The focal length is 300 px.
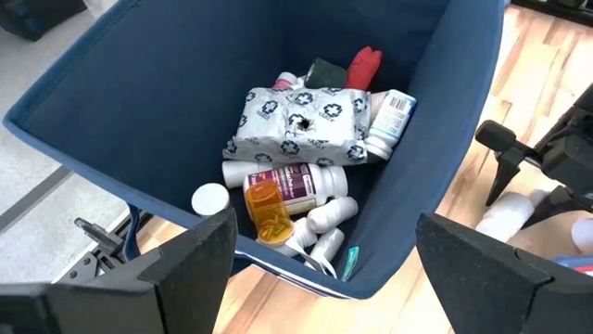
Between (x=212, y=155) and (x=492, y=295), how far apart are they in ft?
1.247

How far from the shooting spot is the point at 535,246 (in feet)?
1.275

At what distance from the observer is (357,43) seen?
0.437 metres

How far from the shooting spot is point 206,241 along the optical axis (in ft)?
0.258

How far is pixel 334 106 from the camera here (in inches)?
15.56

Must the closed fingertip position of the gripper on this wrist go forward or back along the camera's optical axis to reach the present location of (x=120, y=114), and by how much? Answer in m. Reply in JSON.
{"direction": "forward", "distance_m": 0.164}

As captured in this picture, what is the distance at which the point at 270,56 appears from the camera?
478 millimetres

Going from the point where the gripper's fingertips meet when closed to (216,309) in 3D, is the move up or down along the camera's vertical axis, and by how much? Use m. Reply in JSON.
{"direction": "down", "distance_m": 0.022}

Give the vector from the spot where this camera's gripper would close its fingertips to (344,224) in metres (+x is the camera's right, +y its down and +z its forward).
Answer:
(0.050, 0.053, 0.288)

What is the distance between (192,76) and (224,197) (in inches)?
5.86

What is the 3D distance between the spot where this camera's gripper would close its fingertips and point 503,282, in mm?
57

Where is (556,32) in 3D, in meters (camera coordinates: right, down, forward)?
(0.505, -0.271, 0.581)

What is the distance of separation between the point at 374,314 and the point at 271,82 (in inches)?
14.99

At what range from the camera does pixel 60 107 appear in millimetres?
224

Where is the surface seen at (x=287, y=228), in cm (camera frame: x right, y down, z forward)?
(-1.3, 7.1, 36.5)

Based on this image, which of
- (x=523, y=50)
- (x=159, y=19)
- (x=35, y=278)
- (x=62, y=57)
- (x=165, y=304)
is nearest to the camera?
(x=165, y=304)

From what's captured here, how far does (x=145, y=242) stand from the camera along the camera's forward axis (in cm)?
42.2

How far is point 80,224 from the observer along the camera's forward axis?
1.340 ft

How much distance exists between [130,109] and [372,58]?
325 millimetres

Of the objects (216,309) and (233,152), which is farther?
(233,152)

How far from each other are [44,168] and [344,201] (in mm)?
1794

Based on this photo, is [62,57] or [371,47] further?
[371,47]

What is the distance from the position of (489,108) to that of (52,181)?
1865 millimetres

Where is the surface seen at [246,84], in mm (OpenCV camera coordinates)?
(-78, -130, 455)

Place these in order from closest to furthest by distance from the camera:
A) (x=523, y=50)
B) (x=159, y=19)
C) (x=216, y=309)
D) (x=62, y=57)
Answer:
(x=216, y=309) → (x=62, y=57) → (x=159, y=19) → (x=523, y=50)

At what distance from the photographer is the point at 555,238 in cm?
39.2

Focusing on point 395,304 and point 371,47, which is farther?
point 371,47
